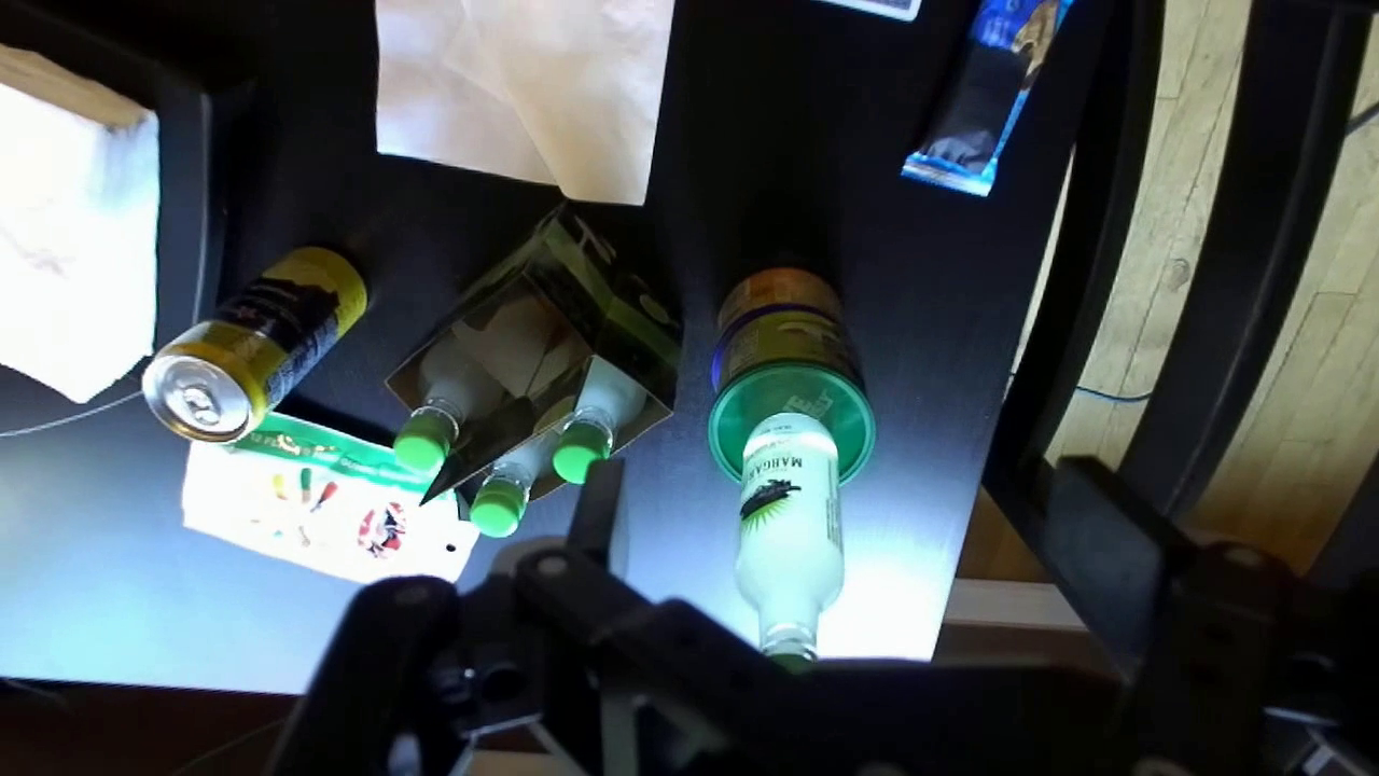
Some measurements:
<question>which is nearer, the upright bottle at (x=789, y=517) or the tall can at (x=258, y=344)</question>
<answer>That would be the upright bottle.</answer>
<question>Do you know how wide the tall can at (x=258, y=344) is? In centimetres, please.</question>
<answer>I'd estimate 5.8 centimeters.</answer>
<question>How long is the tall can at (x=258, y=344), measured along its longest visible side? In centimetres, please.</question>
<answer>Around 14.5 centimeters, longest side.</answer>
<question>Compute the norm of the vector from the upright bottle at (x=789, y=517) to the cans at (x=782, y=323). In centimetres, please.</question>
<answer>About 13.1 centimeters apart.</answer>
